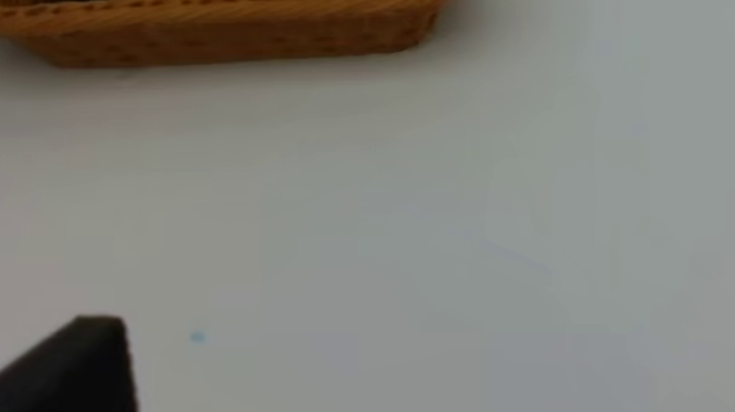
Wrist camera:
What's the forward offset of the tan basket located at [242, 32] from the fingertips along the tool axis?
39.2 cm.
Where's the tan basket relative to the claw, left or right?
Left.
